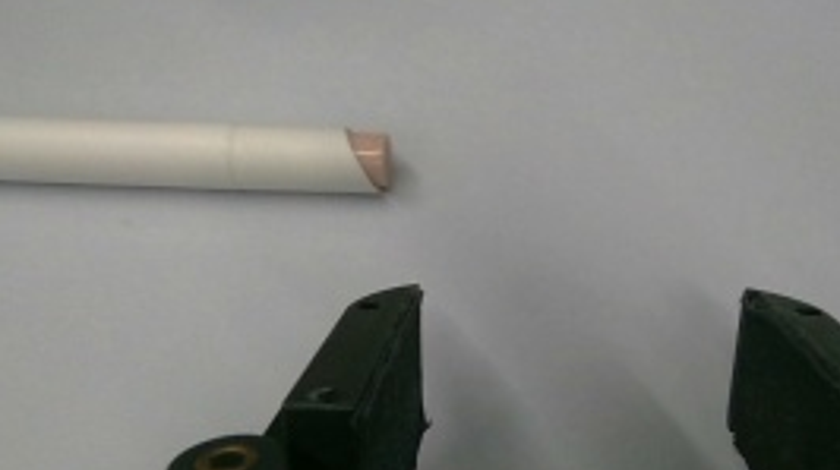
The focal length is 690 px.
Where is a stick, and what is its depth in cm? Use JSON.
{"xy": [112, 152], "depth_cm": 12.9}
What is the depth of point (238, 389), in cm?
12.0
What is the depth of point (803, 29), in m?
0.161
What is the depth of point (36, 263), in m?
0.129
